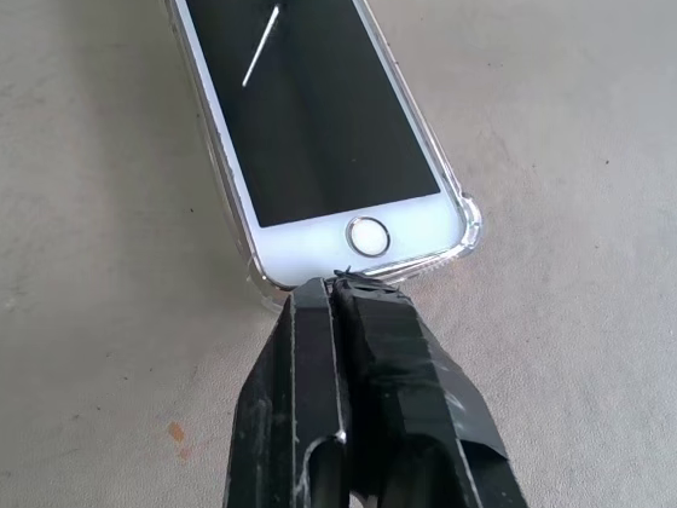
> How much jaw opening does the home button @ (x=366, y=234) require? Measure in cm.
about 1.1 cm
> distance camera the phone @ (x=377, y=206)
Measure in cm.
about 11.6 cm
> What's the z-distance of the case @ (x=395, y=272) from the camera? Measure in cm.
about 11.3 cm
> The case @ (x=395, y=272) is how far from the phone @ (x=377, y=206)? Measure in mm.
about 17 mm
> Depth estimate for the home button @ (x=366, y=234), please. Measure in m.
about 0.113 m
